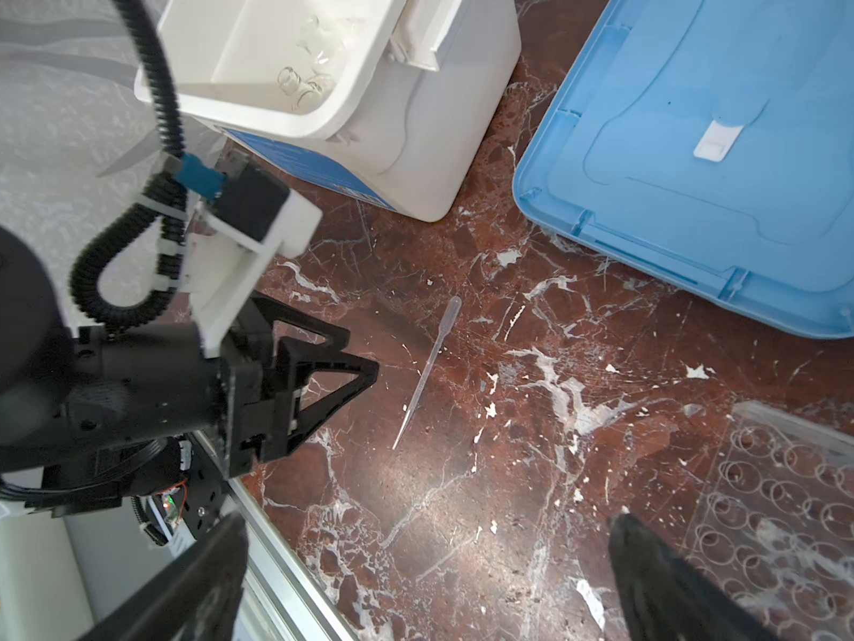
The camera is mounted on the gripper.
To place a caption next to the blue lid at (790,215) outside the gap between the blue lid at (790,215) and the gripper, should it sit to the right or left of the blue lid at (790,215)?
right
The blue lid at (790,215) should sit in the middle of the final image. Adding canvas is not allowed, only trimming: which side, right or left?
left
